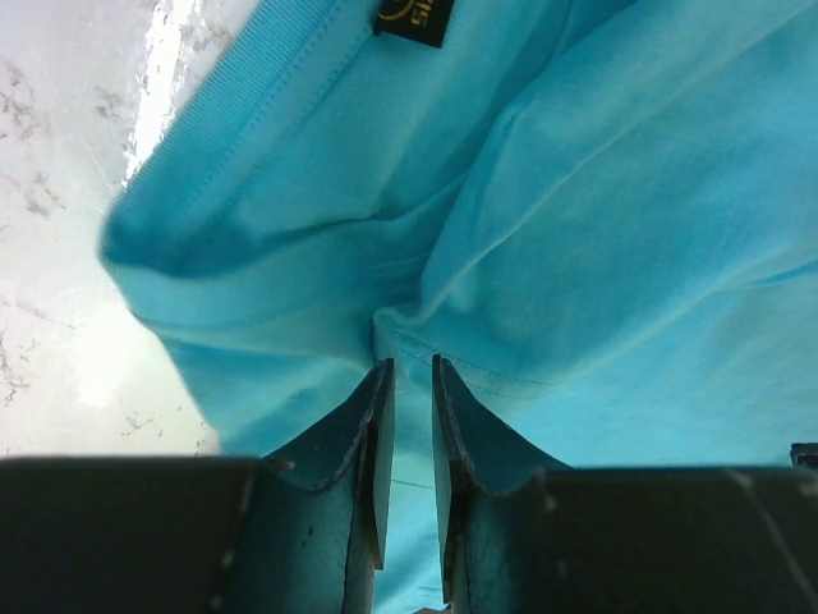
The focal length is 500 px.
<question>How far away from the viewer does the cloth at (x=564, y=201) sit?
A. 14.5 centimeters
B. 7.2 centimeters
C. 3.6 centimeters
D. 29.2 centimeters</question>
<answer>A. 14.5 centimeters</answer>
<question>I need to line up with the cloth. How far sideways?
A. 4.5 centimeters left
B. 4.5 centimeters right</question>
<answer>B. 4.5 centimeters right</answer>
